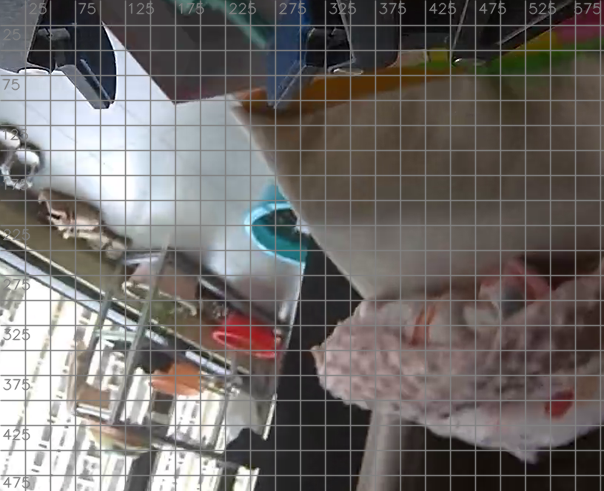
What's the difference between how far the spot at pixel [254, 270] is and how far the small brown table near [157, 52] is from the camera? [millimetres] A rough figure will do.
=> 1904 millimetres.
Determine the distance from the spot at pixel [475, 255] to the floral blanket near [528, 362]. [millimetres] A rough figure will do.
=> 89 millimetres.
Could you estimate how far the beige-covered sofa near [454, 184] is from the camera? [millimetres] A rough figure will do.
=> 383 millimetres.
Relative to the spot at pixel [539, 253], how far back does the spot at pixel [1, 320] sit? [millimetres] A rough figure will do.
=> 1746 millimetres.
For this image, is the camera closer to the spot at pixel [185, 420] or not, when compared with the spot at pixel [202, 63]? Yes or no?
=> No.
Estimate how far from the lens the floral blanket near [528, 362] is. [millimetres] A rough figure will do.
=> 357 millimetres.
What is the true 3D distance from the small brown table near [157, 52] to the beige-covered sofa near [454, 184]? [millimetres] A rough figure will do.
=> 234 millimetres.
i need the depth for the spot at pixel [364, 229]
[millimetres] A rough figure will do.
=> 417 millimetres.
